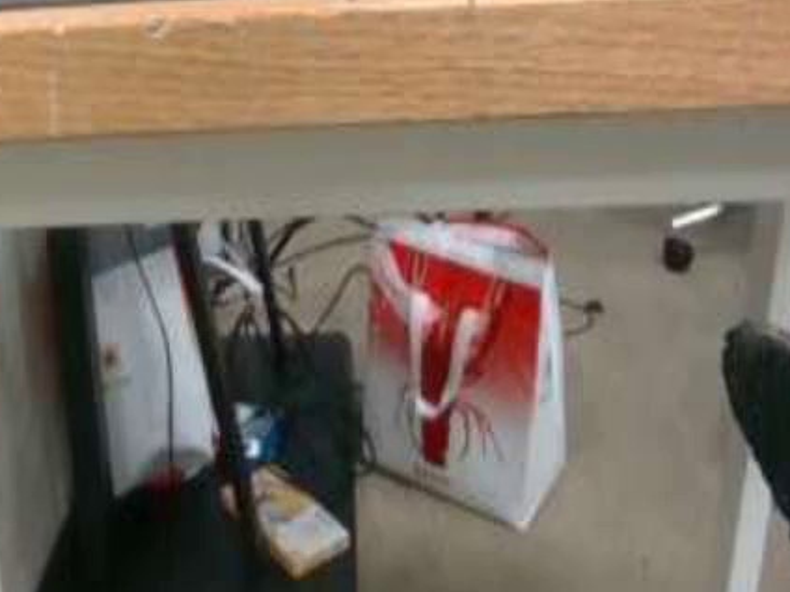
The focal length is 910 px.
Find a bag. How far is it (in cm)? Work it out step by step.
Pixel: (466, 384)
Opposite edges: (364, 375), (563, 375)
Span in the image = 563 - 364 = 199 px
Physical span ≈ 31.8 cm
Distance = focal length · physical span / span in the image = 910 · 31.8 / 199 = 145.4 cm
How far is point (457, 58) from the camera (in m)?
0.22
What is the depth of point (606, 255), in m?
2.08
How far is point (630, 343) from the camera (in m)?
1.78
